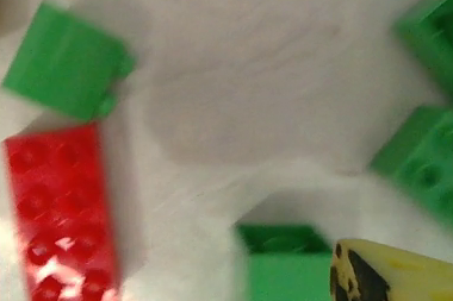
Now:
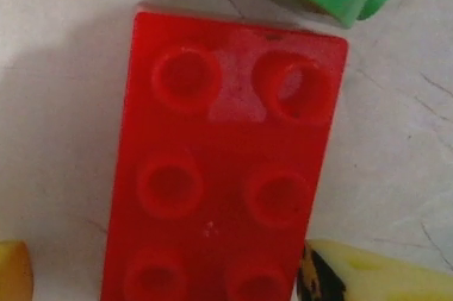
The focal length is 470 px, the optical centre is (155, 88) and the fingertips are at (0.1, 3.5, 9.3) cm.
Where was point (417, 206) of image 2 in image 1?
[169, 195]
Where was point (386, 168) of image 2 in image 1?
[145, 176]
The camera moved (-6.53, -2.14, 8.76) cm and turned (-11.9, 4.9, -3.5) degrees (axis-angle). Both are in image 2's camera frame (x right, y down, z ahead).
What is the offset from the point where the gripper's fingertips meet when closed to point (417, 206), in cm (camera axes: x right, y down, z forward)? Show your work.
Match in image 1: (169, 195)
Lens distortion: small
Corrected for the turn = (169, 195) rotated by (11.9, -4.9, 3.5) degrees = (125, 95)
Shift in x = 125 − 417 = -292 px
Pixels from centre = 125 − 155 = -30 px
Depth = (focal length × move right − pixels from centre × move ahead) / shift = (470 × (-6.53) − (-30) × 8.76) / (-292) = (-3069.1 − (-262.8)) / (-292) = -2806.3 / (-292) = 9.6 cm
Right of the camera = (x − centre x) × depth / focal length = (417 − 155) × 9.6 / 470 = 5.4 cm
Down from the camera = (y − centre y) × depth / focal length = (206 − 88) × 9.6 / 470 = 2.4 cm
Offset = (right, down, depth) − fingertips = (5.4, 2.4, 9.6) − (0.1, 3.5, 9.3) = (5.3, -1.1, 0.3) cm
Would closing now pinch that exact spot? no
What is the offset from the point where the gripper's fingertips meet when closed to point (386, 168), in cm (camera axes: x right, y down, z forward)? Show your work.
Match in image 1: (145, 176)
Lens distortion: small
Corrected for the turn = (145, 176) rotated by (11.9, -4.9, 3.5) degrees = (103, 76)
Shift in x = 103 − 386 = -283 px
Pixels from centre = 103 − 155 = -52 px
Depth = (focal length × move right − pixels from centre × move ahead) / shift = (470 × (-6.53) − (-52) × 8.76) / (-283) = (-3069.1 − (-455.52)) / (-283) = -2613.58 / (-283) = 9.2 cm
Right of the camera = (x − centre x) × depth / focal length = (386 − 155) × 9.2 / 470 = 4.5 cm
Down from the camera = (y − centre y) × depth / focal length = (168 − 88) × 9.2 / 470 = 1.6 cm
Offset = (right, down, depth) − fingertips = (4.5, 1.6, 9.2) − (0.1, 3.5, 9.3) = (4.4, -1.9, -0.1) cm
Would closing now pinch that exact spot? maybe
